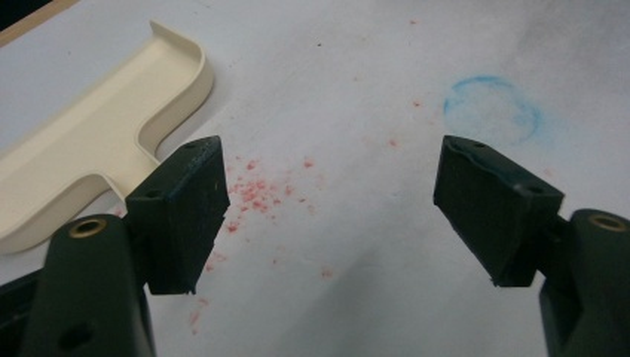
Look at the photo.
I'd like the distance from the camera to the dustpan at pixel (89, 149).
21.0 cm
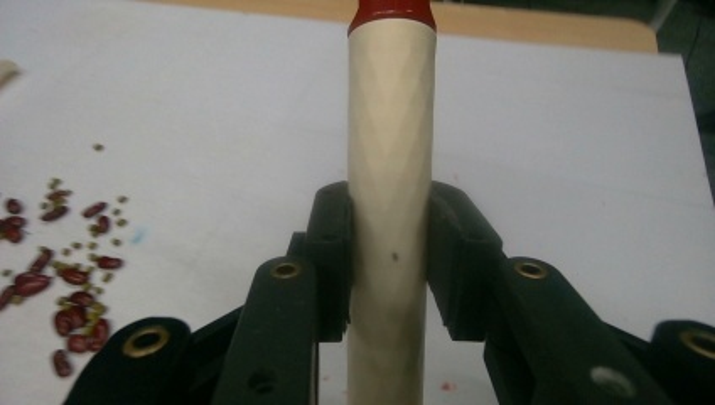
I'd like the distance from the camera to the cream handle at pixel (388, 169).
8.8 cm
